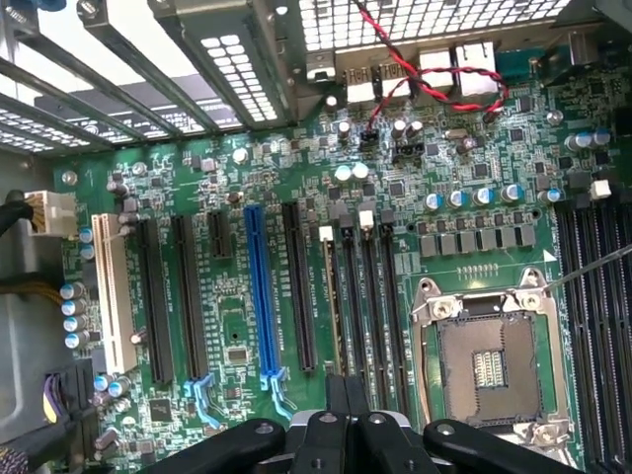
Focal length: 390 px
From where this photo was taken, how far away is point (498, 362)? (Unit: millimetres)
Somewhere near 207 mm.
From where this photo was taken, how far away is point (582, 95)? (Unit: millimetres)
Somewhere near 207 mm.
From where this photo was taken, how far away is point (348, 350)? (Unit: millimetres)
Somewhere near 211 mm.
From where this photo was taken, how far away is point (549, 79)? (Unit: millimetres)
Somewhere near 202 mm.
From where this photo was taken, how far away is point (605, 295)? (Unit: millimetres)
Somewhere near 203 mm.
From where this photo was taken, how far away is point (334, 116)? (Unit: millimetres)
Somewhere near 215 mm.
